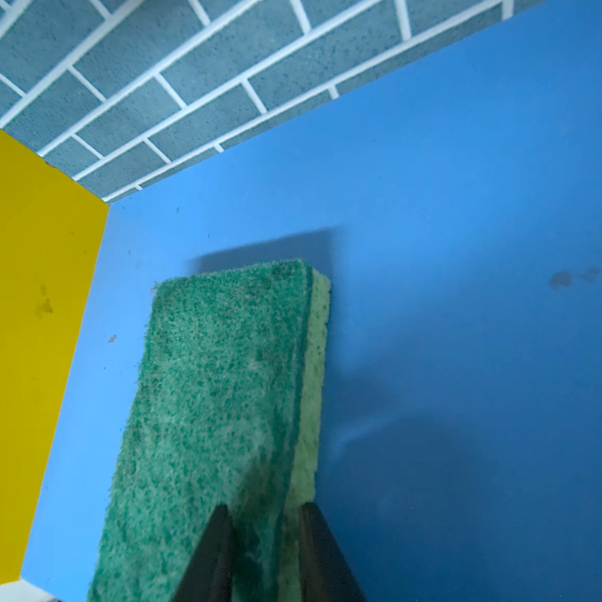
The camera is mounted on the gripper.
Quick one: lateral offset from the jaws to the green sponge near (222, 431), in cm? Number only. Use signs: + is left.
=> 1.0
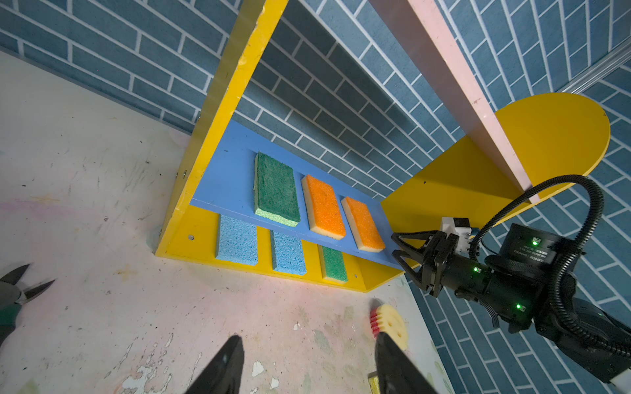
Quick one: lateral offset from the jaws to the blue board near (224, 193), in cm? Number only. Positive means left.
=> 10.9
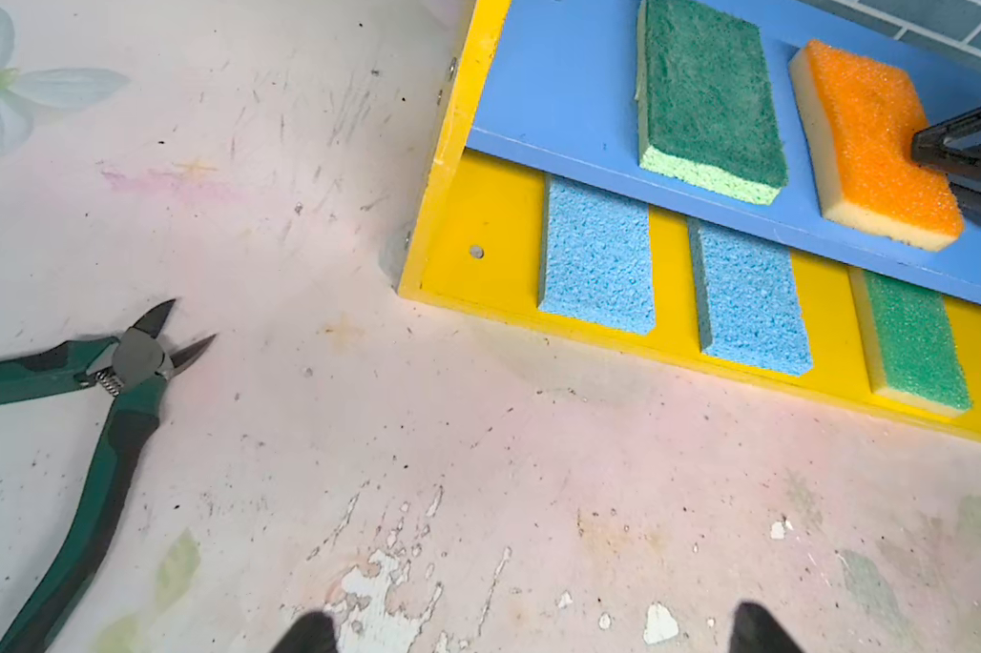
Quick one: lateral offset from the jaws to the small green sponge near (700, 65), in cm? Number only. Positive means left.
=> -9.4
